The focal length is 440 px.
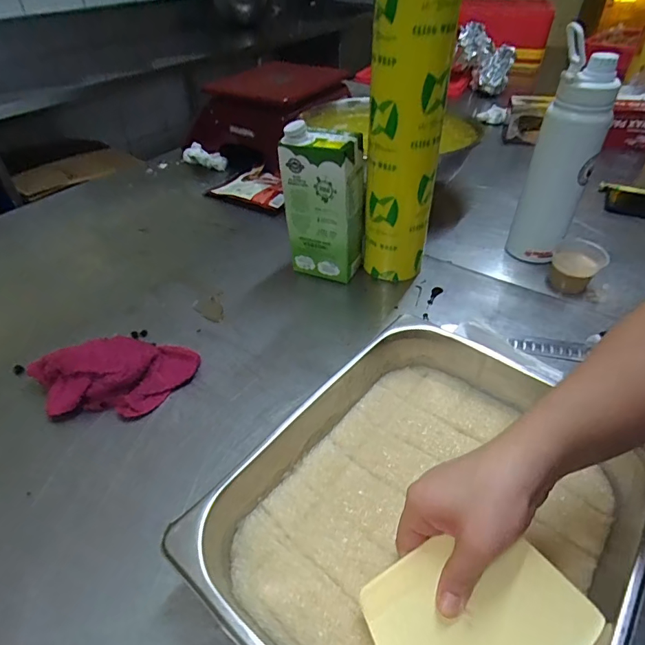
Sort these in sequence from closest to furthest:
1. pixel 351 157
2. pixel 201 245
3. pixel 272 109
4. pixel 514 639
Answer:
pixel 514 639 → pixel 351 157 → pixel 201 245 → pixel 272 109

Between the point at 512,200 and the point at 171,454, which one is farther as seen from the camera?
the point at 512,200

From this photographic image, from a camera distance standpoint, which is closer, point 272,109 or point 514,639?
point 514,639

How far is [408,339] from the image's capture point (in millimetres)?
464

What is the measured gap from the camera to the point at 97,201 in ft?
2.72

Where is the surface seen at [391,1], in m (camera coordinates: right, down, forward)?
(0.067, -0.313, 0.425)

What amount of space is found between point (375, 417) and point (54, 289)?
0.50m

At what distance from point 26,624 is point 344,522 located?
0.25m

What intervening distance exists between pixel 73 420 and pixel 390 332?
0.35 m

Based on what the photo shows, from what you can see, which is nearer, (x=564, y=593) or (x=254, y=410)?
(x=564, y=593)

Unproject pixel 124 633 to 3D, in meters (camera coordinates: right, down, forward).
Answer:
(-0.147, 0.230, 0.323)

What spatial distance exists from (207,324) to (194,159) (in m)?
0.50

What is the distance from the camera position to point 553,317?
1.922 ft

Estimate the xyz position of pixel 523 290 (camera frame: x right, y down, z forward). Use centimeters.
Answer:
(29.3, -4.7, 63.6)

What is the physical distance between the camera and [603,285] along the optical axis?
0.66 meters

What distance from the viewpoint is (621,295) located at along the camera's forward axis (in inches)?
25.26

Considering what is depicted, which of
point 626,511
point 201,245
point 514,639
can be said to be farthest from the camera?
point 201,245

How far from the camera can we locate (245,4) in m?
2.33

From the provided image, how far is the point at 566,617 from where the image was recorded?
274mm

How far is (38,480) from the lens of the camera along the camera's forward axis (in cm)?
41.8

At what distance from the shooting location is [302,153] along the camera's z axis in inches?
20.89

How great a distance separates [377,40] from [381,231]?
0.724 ft

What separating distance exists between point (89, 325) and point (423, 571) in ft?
1.65
